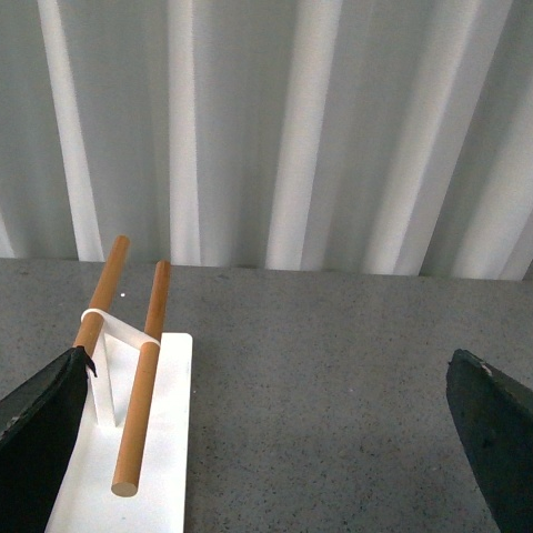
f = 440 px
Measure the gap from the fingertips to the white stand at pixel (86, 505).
approximately 30.4 centimetres
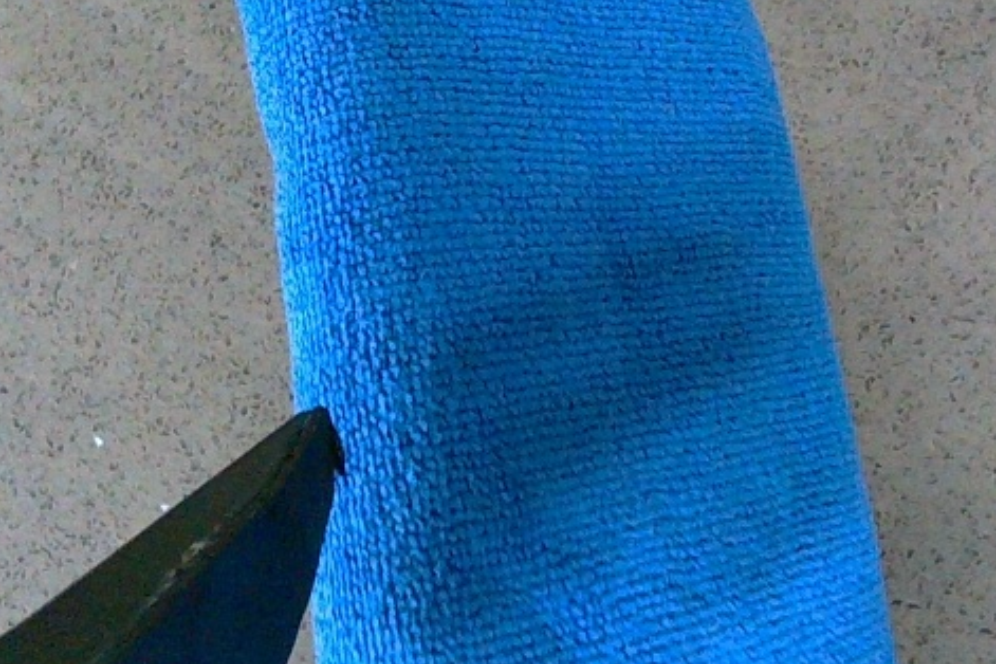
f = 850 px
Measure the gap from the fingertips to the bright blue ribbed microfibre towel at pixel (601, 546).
approximately 3.6 centimetres
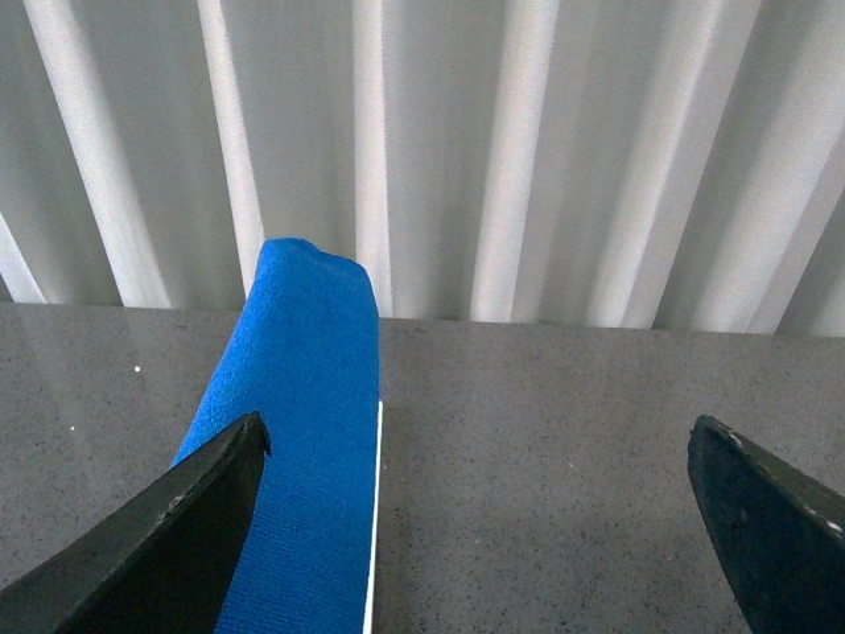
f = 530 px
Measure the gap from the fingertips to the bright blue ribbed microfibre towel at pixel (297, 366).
approximately 19.8 centimetres
